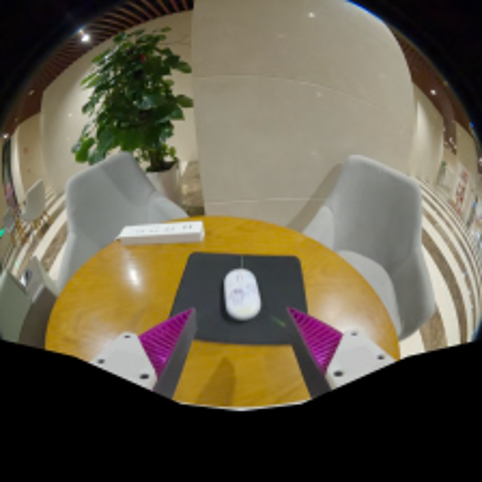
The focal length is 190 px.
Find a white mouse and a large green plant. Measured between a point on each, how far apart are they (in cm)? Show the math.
White mouse: pixel (242, 295), depth: about 30.6 cm
Large green plant: pixel (132, 106), depth: about 83.7 cm
Offset across the image: about 122.5 cm
Depth offset = 83.7 - 30.6 = 53.1 cm
Straight-line distance = sqrt(offset across the image^2 + depth offset^2) = sqrt(122.5^2 + 53.1^2) = 133.5 cm
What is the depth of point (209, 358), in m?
0.251
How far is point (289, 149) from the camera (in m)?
0.784
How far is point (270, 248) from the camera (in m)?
0.427
